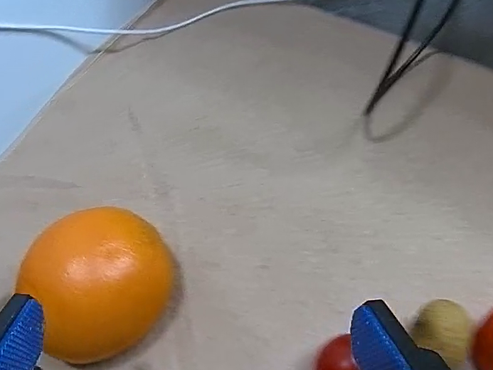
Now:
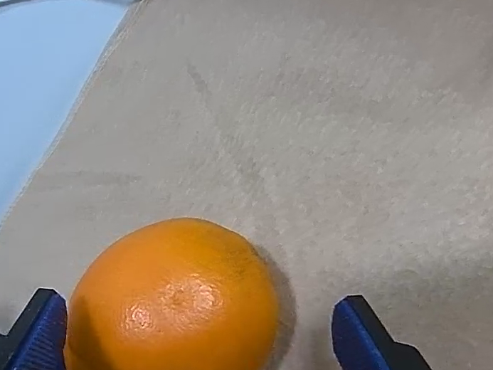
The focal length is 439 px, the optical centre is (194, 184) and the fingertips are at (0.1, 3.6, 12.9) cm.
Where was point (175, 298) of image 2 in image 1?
[108, 255]
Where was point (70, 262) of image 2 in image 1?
[13, 243]
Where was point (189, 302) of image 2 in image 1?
[118, 259]
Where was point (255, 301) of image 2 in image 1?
[159, 272]
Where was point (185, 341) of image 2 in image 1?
[109, 289]
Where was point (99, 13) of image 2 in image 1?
[64, 55]
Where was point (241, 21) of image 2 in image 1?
[175, 84]
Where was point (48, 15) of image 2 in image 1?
[26, 47]
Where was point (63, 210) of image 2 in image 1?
[10, 204]
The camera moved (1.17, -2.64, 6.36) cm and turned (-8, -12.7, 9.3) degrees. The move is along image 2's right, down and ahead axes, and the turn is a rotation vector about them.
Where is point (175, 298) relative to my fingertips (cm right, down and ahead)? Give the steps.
Same point in image 1: (108, 255)
Lens distortion: small
Without the rotation = (108, 255) rotated by (8, 12.7, -9.3) degrees = (214, 197)
Shift in y = 197 - 298 = -101 px
Pixels from centre = 197 - 184 = 13 px
Depth = (focal length * move down - pixels from centre * move ahead) / shift = (439 * (-2.64) - 13 * 6.36) / (-101) = (-1158.96 - 82.68) / (-101) = -1241.64 / (-101) = 12.3 cm
Right of the camera = (x - centre x) * depth / focal length = (175 - 194) * 12.3 / 439 = -0.5 cm
Down from the camera = (y - centre y) * depth / focal length = (298 - 184) * 12.3 / 439 = 3.2 cm
From the fingertips = (right, down, depth) - fingertips = (-0.5, 3.2, 12.3) - (0.1, 3.6, 12.9) = (-0.6, -0.4, -0.6) cm
Would the fingertips close on that exact spot? yes
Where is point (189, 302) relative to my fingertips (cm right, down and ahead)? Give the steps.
Same point in image 1: (118, 259)
Lens distortion: small
Without the rotation = (118, 259) rotated by (8, 12.7, -9.3) degrees = (224, 200)
Shift in y = 200 - 302 = -102 px
Pixels from centre = 200 - 184 = 16 px
Depth = (focal length * move down - pixels from centre * move ahead) / shift = (439 * (-2.64) - 16 * 6.36) / (-102) = (-1158.96 - 101.76) / (-102) = -1260.72 / (-102) = 12.4 cm
Right of the camera = (x - centre x) * depth / focal length = (189 - 194) * 12.4 / 439 = -0.1 cm
Down from the camera = (y - centre y) * depth / focal length = (302 - 184) * 12.4 / 439 = 3.3 cm
From the fingertips = (right, down, depth) - fingertips = (-0.1, 3.3, 12.4) - (0.1, 3.6, 12.9) = (-0.2, -0.3, -0.5) cm
Would the fingertips close on that exact spot? yes
